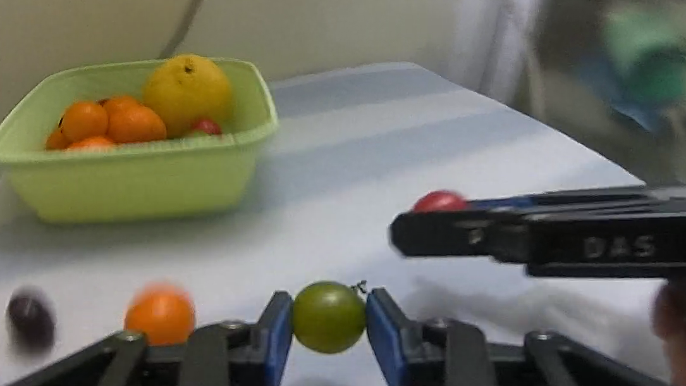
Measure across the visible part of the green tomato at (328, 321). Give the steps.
Physical size: about 2.4 cm
Opposite edges: (328, 281), (328, 354)
Apparent size = 354 - 281 = 73 px
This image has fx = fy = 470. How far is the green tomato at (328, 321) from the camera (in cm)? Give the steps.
Distance = focal length * physical size / apparent size = 470 * 2.4 / 73 = 15.5 cm
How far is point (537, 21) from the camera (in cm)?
56.0
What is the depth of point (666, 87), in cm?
45.4
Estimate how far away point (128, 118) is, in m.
0.28
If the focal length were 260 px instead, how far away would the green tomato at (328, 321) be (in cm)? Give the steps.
Distance = focal length * physical size / apparent size = 260 * 2.4 / 73 = 8.5 cm
